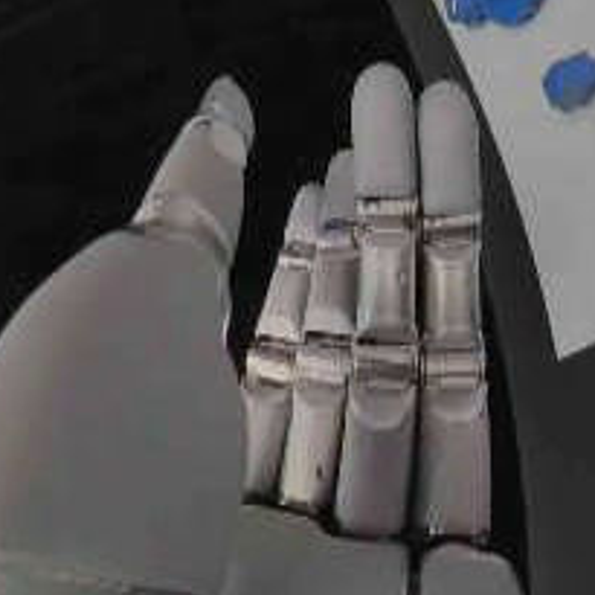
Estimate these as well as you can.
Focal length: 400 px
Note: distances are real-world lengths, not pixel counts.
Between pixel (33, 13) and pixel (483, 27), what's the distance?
1256 mm.
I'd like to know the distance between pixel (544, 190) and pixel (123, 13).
1031 mm.
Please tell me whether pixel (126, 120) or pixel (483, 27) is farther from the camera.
Pixel (126, 120).
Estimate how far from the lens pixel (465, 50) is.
223 mm.
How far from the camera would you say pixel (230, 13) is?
822 mm.
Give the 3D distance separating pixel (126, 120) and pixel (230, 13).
324 mm.
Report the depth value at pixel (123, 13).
845 mm.
